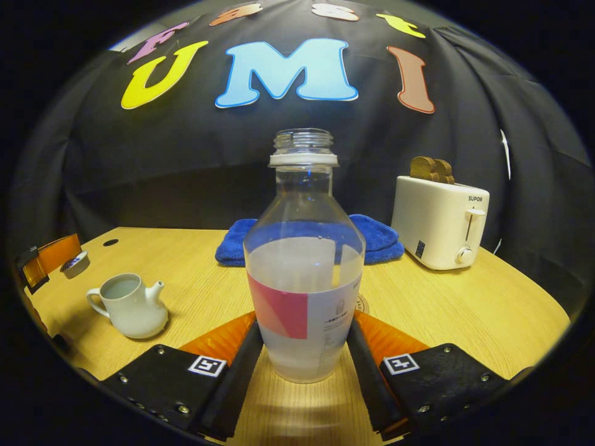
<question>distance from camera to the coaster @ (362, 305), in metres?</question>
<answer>Roughly 0.218 m from the viewpoint.</answer>
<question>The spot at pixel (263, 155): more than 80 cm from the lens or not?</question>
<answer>no</answer>
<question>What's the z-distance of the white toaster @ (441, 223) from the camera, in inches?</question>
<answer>That's 10.0 in.</answer>
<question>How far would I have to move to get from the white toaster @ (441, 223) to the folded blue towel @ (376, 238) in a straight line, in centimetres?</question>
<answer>roughly 13.0 cm</answer>
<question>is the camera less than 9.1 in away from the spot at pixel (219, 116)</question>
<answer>no</answer>
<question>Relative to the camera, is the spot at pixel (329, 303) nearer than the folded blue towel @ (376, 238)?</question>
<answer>yes</answer>
